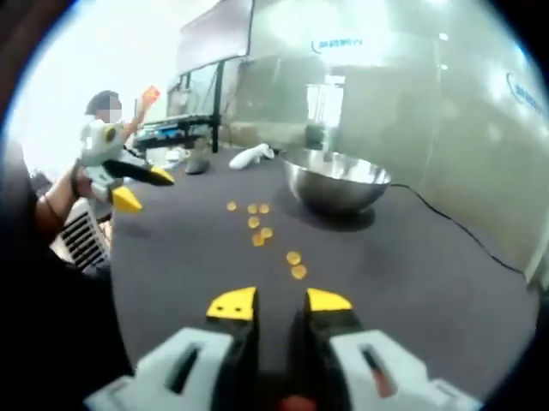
### What depth does the camera see the spot at (192, 68) at?
A. 65.1 centimetres B. 37.2 centimetres
A.

### Report the point-to-point distance between the spot at (212, 176) and the spot at (278, 115).
A. 58.0 centimetres B. 35.2 centimetres C. 95.5 centimetres D. 157.2 centimetres
A.

### What's the straight distance from the spot at (192, 68) over to the spot at (246, 131)?
A. 53.1 centimetres B. 78.5 centimetres
A.

### What's the camera depth reading for the spot at (212, 176)?
A. 42.9 centimetres B. 203.7 centimetres C. 93.4 centimetres
A.

### Let me know the depth of the spot at (246, 131).
A. 68.9 centimetres B. 104.7 centimetres C. 29.9 centimetres D. 45.4 centimetres
B.

